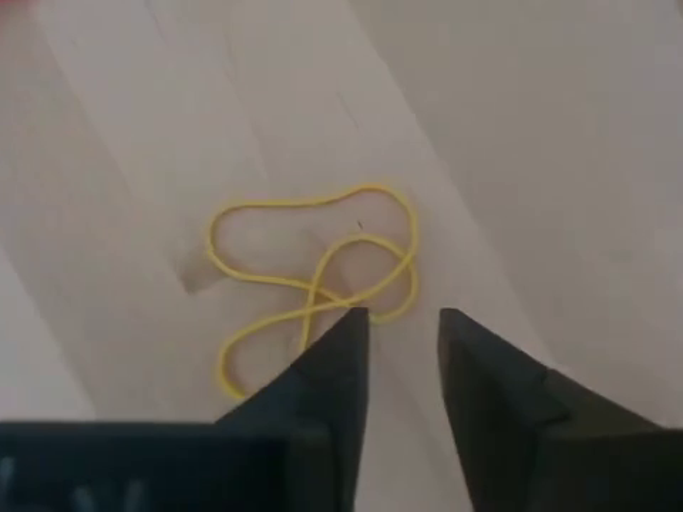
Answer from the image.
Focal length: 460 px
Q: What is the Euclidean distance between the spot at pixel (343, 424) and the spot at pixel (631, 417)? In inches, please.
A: 1.5
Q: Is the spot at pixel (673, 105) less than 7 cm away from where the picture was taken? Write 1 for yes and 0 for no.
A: 0
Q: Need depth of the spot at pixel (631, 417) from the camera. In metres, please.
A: 0.059
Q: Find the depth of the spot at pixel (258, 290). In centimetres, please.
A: 15.3
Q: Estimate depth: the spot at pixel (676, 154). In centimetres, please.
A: 14.8
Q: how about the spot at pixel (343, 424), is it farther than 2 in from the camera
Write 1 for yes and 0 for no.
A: 1
